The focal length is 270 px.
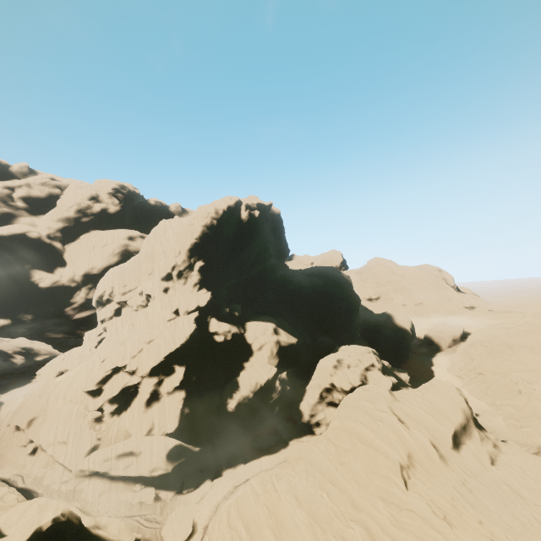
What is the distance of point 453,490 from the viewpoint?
19.7m

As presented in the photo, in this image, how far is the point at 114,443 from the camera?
36.5 meters

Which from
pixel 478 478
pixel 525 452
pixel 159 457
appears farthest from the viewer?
pixel 159 457

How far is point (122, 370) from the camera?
41.7 m

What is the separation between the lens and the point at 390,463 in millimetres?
21203

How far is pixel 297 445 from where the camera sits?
41312 millimetres

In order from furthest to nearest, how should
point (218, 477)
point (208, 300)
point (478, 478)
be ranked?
point (208, 300), point (218, 477), point (478, 478)

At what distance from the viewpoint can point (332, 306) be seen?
206 ft

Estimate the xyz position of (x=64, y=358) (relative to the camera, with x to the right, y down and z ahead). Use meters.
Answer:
(-41.42, 17.78, 54.44)

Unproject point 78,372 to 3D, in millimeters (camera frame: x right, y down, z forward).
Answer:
(-34414, 18228, 48406)

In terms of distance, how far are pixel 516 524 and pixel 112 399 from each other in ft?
149

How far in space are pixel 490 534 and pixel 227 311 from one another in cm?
3952

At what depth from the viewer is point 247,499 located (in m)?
26.6

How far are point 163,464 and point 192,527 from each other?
7.62 m

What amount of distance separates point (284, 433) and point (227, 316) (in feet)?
68.9

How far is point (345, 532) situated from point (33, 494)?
37178 millimetres

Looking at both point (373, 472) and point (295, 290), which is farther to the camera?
point (295, 290)

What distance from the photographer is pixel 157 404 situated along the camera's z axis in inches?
1535

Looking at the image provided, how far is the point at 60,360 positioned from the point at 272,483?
51.2 metres

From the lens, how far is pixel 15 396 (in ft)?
169

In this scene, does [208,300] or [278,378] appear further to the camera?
[208,300]

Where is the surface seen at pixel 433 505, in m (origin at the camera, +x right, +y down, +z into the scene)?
(10.83, 15.61, 18.00)

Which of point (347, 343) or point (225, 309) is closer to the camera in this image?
point (225, 309)
